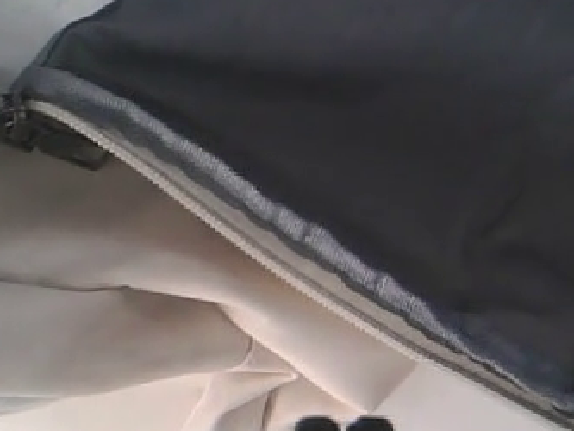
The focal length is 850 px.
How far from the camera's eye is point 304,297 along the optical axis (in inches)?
8.82

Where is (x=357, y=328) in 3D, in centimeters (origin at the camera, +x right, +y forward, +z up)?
(2.0, 23.7, -3.2)

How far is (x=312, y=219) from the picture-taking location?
22.6 cm

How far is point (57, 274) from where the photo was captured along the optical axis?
0.659 ft

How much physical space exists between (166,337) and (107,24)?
0.267 ft

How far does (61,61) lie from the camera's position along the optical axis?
216 mm

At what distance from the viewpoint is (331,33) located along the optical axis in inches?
9.49

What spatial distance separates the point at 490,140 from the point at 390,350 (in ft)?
0.243

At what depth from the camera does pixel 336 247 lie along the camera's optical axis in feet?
0.699

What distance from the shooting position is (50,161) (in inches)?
8.87

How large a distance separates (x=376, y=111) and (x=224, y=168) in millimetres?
60

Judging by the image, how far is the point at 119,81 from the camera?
0.716 feet

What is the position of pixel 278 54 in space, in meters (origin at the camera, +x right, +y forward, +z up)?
(-0.002, 0.236, 0.044)

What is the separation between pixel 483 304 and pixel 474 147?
0.161ft

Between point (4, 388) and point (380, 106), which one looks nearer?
point (4, 388)

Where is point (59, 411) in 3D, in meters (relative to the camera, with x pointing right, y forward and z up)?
(-0.075, 0.283, -0.065)

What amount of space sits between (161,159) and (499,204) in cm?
11.5

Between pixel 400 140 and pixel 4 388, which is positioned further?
pixel 400 140

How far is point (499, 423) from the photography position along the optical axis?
0.284 meters

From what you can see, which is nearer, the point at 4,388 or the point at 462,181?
the point at 4,388

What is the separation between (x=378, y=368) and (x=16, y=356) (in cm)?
10.7
